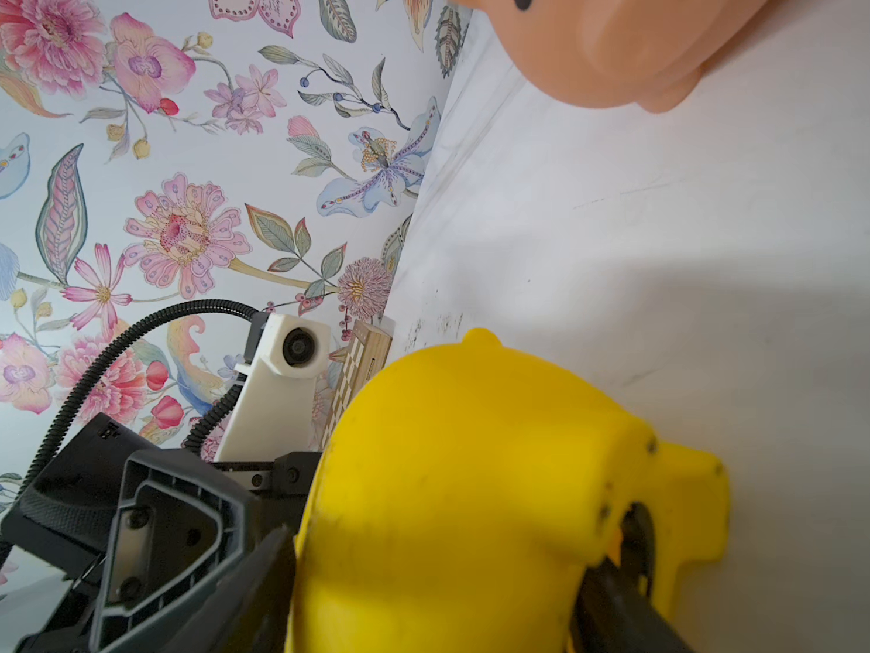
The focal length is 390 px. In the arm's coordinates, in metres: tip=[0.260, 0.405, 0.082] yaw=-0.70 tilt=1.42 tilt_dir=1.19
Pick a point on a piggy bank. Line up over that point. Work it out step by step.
Piggy bank: at (604, 50)
Where the gripper would land: (428, 556)
Error right in the image ≈ 0.088 m
Error up in the image ≈ 0.110 m
Image right, in the arm's axes = (cos(yaw), sin(yaw)) = (cos(-0.70), sin(-0.70)) = (0.765, -0.644)
Image up, in the arm's axes = (-sin(yaw), cos(yaw)) = (0.644, 0.765)
Move = error right × image right + error up × image up = 0.088 × (0.765, -0.644) + 0.110 × (0.644, 0.765) = (0.138, 0.027) m
New position = tip + move = (0.260, 0.405) + (0.138, 0.027) = (0.398, 0.432) m
Distance to move = √(0.138² + 0.027²) = 0.141 m
Already lined up (within 0.02 m)? 0.141 ≥ 0.02, so no
